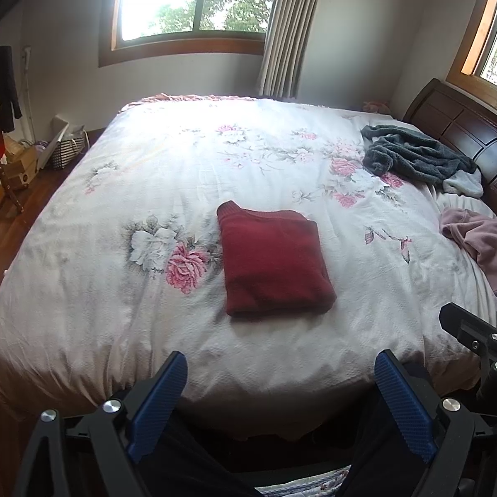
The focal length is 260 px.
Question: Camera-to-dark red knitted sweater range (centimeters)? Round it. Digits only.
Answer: 55

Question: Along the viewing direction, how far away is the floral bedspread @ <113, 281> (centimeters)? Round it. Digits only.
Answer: 47

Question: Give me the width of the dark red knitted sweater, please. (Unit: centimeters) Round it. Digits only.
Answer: 23

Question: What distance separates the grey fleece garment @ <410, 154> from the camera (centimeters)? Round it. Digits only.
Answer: 93

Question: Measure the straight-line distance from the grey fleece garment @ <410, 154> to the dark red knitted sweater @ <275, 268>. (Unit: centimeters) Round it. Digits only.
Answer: 88

